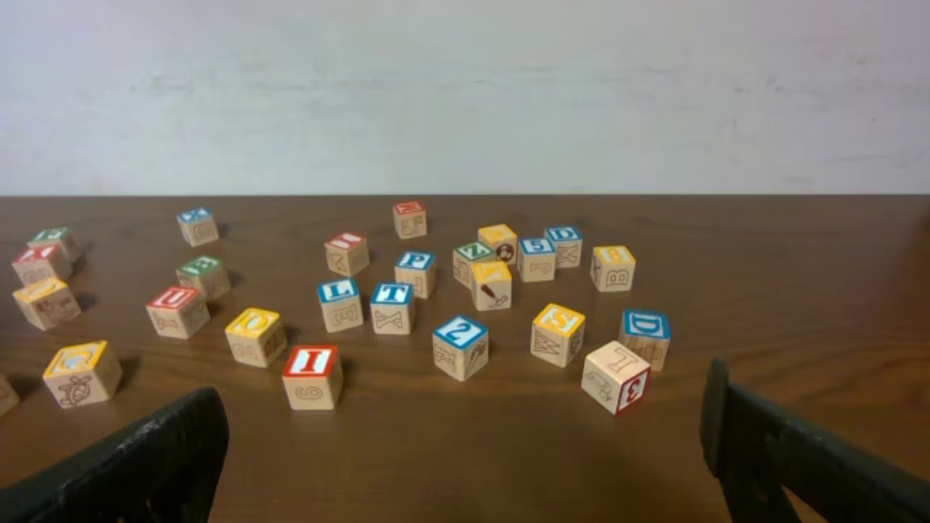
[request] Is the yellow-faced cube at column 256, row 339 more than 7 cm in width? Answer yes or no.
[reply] No
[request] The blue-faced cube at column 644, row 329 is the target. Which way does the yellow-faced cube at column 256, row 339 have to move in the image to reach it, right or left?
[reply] right
